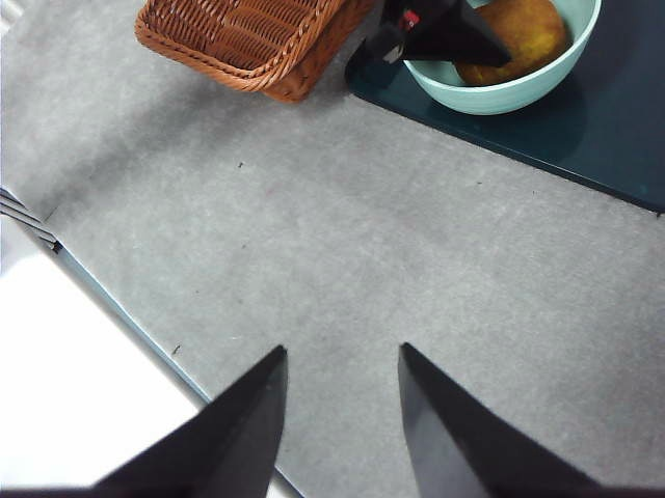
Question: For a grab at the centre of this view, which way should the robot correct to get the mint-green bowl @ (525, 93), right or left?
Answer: Right

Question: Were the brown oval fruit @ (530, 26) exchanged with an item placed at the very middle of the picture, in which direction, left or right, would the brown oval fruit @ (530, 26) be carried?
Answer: Left

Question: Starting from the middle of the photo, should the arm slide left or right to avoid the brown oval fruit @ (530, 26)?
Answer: Left

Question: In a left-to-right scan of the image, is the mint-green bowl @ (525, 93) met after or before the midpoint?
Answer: After

